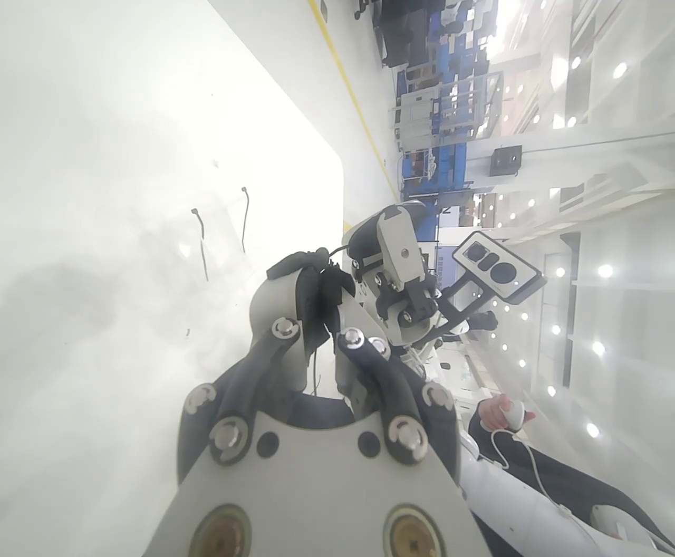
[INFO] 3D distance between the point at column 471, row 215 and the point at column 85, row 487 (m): 6.89
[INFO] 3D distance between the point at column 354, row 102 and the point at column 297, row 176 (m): 2.97
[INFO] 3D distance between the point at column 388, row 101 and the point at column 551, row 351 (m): 5.86
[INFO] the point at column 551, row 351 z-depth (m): 4.80
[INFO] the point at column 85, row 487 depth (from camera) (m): 0.19
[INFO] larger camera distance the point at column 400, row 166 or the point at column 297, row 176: point at column 400, row 166
